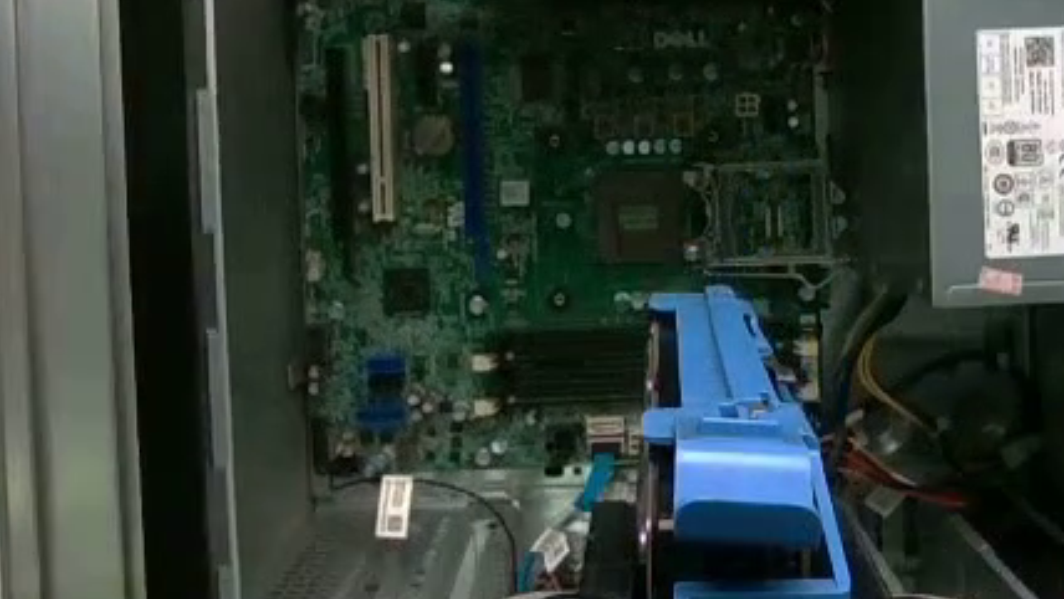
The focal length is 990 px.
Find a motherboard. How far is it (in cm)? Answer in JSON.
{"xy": [540, 147], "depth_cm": 47.1}
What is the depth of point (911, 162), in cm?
35.2
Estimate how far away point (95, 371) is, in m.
0.48
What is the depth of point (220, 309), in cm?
31.6
